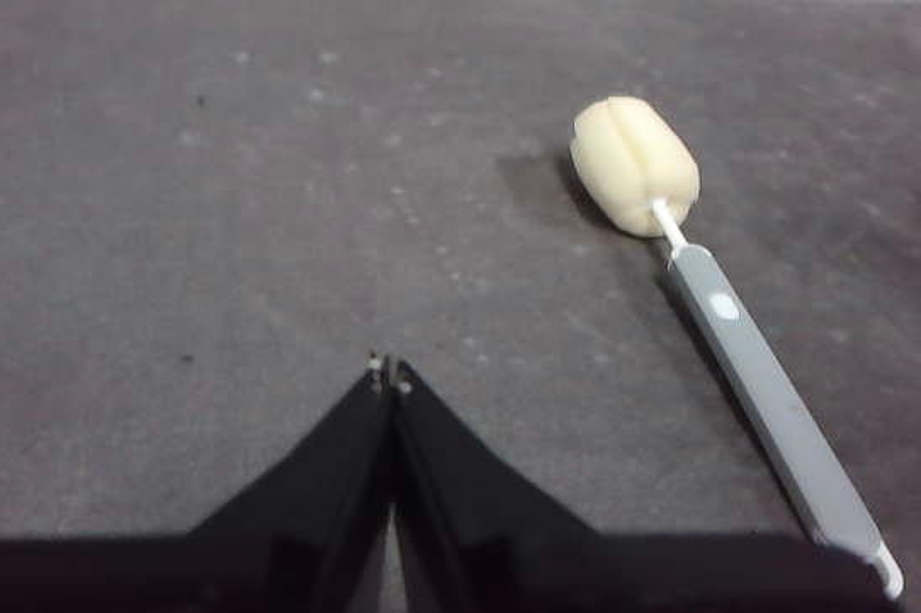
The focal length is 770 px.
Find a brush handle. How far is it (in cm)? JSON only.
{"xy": [831, 510], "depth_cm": 25.2}
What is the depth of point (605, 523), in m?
0.253
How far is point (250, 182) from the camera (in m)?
0.421
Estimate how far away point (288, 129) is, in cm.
47.9
